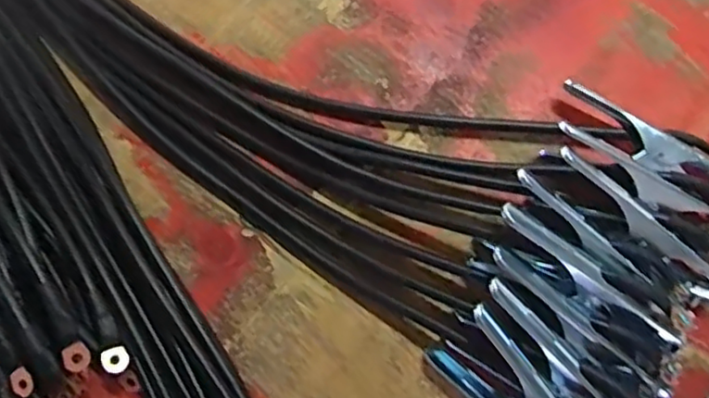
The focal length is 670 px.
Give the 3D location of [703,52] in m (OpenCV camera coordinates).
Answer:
(0.272, -0.115, 0.506)

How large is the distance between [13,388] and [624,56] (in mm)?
480

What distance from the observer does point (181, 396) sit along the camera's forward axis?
0.434 meters

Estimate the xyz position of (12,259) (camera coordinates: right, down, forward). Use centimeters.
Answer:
(-22.1, 3.8, 44.1)

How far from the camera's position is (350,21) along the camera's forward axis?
521 mm

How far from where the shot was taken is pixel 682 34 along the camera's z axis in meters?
0.512

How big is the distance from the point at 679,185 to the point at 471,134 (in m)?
0.145

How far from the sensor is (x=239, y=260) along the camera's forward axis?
1.541 ft

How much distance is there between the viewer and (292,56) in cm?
51.4

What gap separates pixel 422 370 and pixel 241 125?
0.720 feet

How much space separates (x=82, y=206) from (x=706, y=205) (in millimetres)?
419

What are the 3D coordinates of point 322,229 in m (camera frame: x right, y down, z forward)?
(-0.022, 0.021, 0.479)

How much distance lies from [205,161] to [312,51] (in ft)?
0.388

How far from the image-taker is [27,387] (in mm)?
419

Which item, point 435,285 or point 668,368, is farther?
point 435,285

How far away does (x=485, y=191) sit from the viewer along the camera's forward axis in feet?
1.537

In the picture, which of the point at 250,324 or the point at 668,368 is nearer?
the point at 668,368

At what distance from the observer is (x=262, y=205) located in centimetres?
48.5

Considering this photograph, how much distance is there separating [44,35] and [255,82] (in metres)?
0.163

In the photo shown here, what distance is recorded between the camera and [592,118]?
48.3cm
